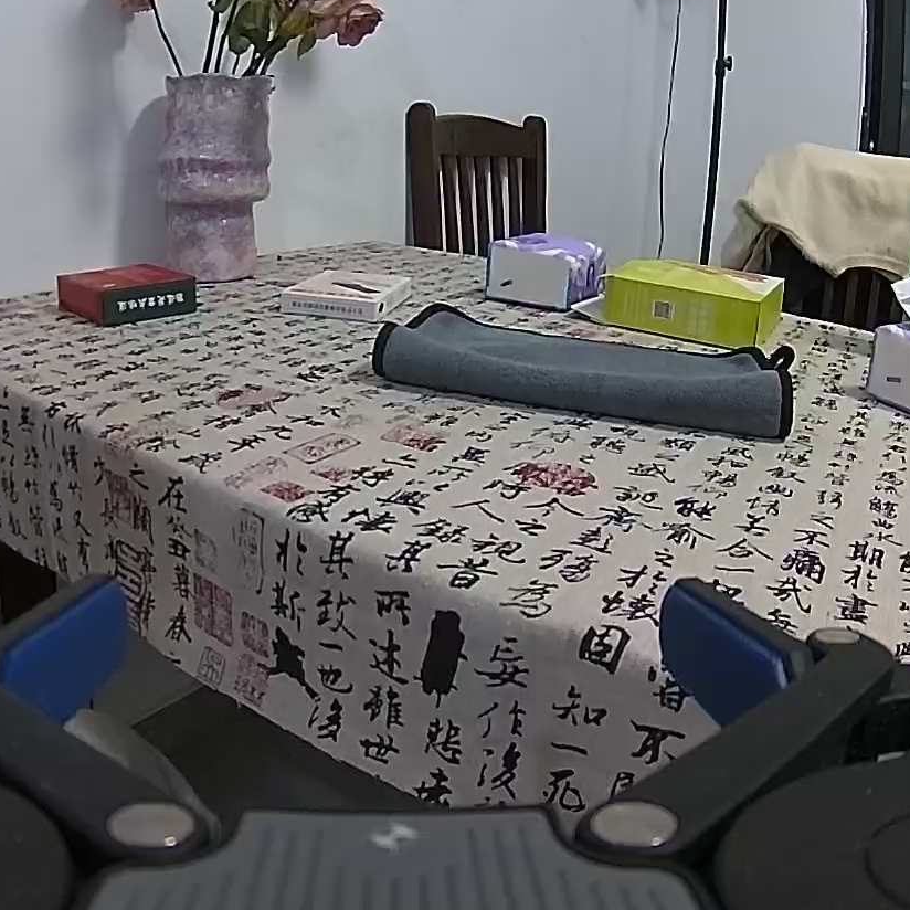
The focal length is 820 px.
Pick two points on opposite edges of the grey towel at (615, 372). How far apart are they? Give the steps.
Actual span ≈ 29.4 cm
Opposite edges: (376, 342), (790, 395)
Span in pixels = √((790 - 376)² + (395 - 342)²) = 417 px
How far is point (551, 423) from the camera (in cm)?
53.3
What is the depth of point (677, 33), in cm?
197.2
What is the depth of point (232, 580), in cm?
42.3
